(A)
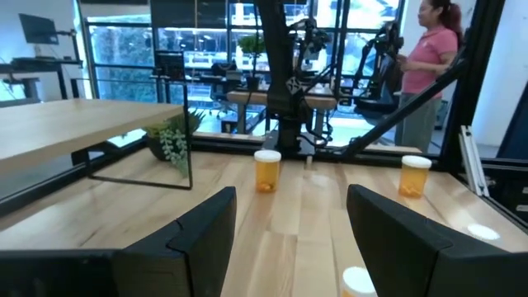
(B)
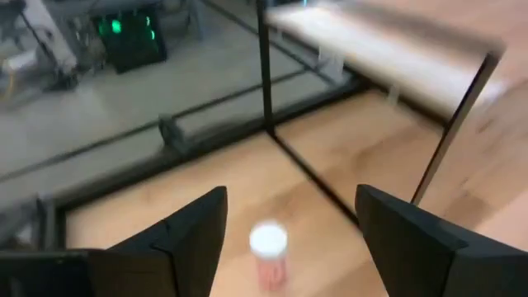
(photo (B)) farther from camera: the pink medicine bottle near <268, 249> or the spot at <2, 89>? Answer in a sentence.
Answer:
Given the pink medicine bottle near <268, 249> and the spot at <2, 89>, the farther one from the lens is the spot at <2, 89>.
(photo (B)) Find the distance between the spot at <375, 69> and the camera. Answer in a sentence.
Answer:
The distance between the lens and the spot at <375, 69> is 16.8 cm.
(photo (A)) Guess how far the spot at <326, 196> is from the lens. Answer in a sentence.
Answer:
From the look of it, the spot at <326, 196> is 46.6 cm from the camera.
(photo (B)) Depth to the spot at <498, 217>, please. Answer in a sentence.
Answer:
The distance between the camera and the spot at <498, 217> comes out to 25.0 cm.
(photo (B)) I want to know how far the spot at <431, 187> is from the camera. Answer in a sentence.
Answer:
The spot at <431, 187> appears at a camera distance of 28.0 cm.
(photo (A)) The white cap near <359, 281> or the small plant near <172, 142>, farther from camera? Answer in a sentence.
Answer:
Comparing the white cap near <359, 281> with the small plant near <172, 142>, the object at greater depth is the small plant.
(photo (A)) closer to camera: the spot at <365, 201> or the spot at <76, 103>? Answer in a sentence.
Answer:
In the depth comparison of the spot at <365, 201> and the spot at <76, 103>, the closer one is the spot at <365, 201>.
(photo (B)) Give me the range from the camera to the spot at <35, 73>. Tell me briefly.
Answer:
The spot at <35, 73> is at a depth of 245.4 cm.
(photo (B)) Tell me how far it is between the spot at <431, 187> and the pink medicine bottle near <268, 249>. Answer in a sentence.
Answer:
The spot at <431, 187> and the pink medicine bottle near <268, 249> sit about 20.3 cm from each other.
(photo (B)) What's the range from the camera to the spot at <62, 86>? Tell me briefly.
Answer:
The spot at <62, 86> sits 227.8 cm from the camera.
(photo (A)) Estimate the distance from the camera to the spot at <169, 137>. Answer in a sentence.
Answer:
The spot at <169, 137> lies at roughly 56.6 cm from the camera.
